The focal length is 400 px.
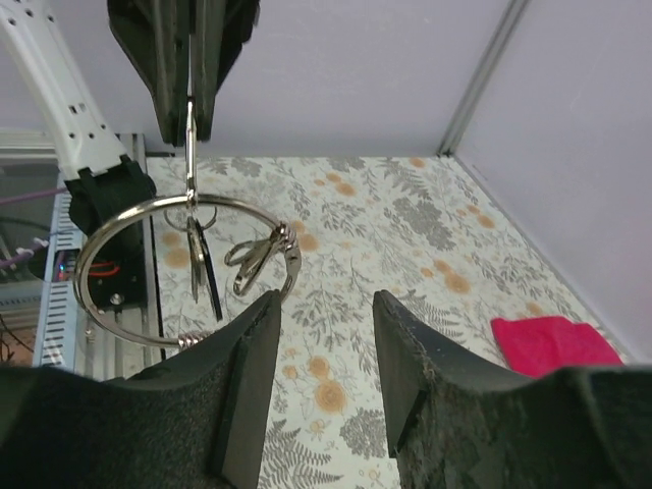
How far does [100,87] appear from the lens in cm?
68.1

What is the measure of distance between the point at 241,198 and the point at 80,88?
0.313 m

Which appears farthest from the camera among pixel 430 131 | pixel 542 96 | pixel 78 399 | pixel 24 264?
pixel 430 131

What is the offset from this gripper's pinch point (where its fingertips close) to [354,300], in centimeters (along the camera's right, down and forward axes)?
(3.7, 5.8, 45.3)

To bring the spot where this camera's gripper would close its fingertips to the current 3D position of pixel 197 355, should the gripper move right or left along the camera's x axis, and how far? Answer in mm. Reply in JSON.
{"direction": "left", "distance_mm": 28}

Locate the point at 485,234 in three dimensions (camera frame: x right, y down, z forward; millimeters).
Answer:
(314, -29, 801)

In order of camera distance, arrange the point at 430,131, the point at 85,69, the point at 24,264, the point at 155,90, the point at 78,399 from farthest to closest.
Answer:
the point at 430,131 → the point at 85,69 → the point at 24,264 → the point at 155,90 → the point at 78,399

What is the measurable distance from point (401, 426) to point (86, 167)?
45.9 centimetres

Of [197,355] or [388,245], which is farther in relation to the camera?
[388,245]

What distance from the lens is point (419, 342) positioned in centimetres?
9.4

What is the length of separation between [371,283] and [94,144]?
16.40 inches

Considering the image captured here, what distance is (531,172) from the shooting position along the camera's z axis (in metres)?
0.832

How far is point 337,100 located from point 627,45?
0.511m

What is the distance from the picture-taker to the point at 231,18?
17.5cm

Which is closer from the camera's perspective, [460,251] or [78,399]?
[78,399]

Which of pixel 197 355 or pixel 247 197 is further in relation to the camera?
pixel 247 197

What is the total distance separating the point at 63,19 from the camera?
59.7 centimetres

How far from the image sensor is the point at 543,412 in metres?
0.037

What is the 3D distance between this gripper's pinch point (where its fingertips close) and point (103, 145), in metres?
0.406

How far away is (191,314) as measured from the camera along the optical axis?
521mm

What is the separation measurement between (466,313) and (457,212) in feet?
0.881

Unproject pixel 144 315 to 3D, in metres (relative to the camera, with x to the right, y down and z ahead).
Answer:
(-0.237, 0.085, 0.507)

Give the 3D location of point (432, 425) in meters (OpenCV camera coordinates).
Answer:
(0.017, 0.029, 0.064)

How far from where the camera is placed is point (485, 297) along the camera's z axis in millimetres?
672

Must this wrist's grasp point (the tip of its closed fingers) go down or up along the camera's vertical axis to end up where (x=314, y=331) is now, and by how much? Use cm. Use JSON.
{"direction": "down", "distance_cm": 9.4}

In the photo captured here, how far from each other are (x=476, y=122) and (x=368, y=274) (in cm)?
55.2

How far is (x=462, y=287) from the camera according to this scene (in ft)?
2.220
